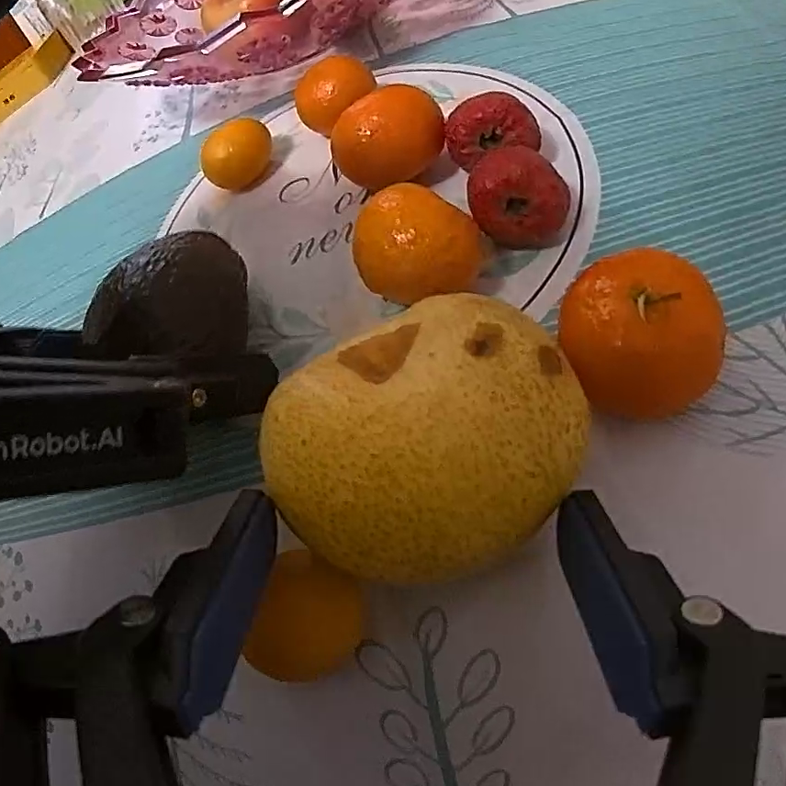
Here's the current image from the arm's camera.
Query: If an editor dragged the two together until they overlapped, respecting occlusion by depth, which of the yellow pear or the avocado would get covered?
Result: The avocado.
Query: For an observer opposite the camera and looking at it, does the avocado appear to the right of the yellow pear?
Result: Yes.
Query: If I poke the left side of the avocado, as seen in the image, does it move closer to the large orange at (641,320)?
Result: Yes.
Query: Which side of the large orange at (641,320), left or right, should a spoon go if it must sit between the large orange at (641,320) and the yellow pear in the picture?
Result: Left.
